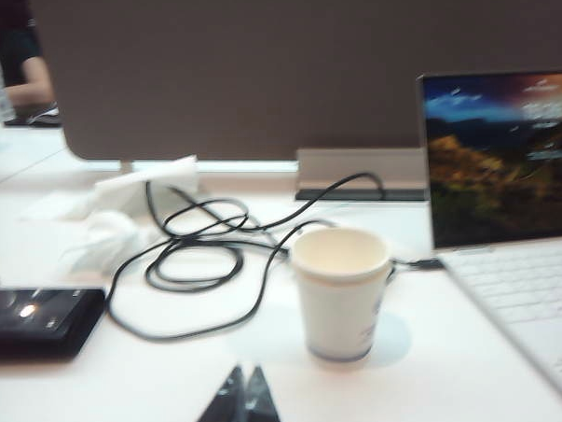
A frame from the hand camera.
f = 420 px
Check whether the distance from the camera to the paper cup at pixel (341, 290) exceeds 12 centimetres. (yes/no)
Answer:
yes
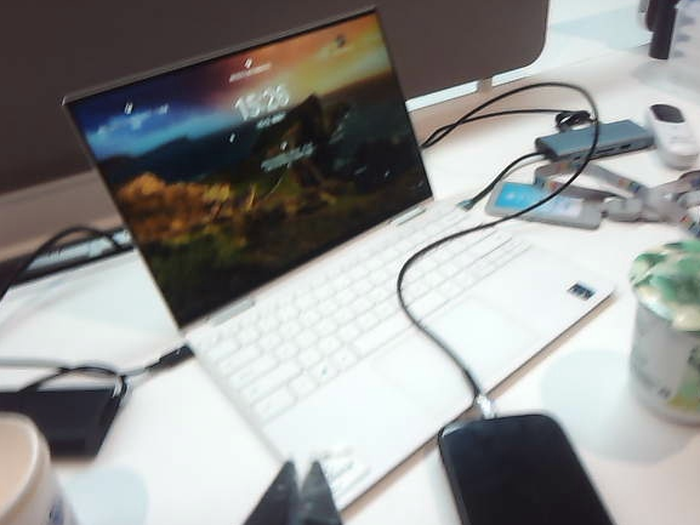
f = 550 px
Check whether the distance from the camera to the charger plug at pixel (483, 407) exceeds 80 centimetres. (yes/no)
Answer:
no
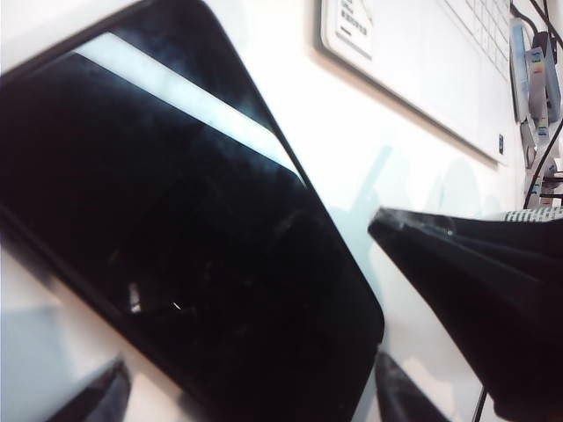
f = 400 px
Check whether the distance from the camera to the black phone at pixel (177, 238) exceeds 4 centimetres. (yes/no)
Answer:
yes
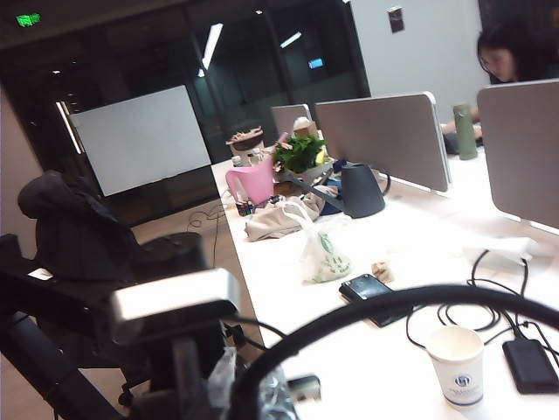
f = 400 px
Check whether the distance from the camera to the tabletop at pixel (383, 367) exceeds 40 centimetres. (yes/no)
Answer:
yes
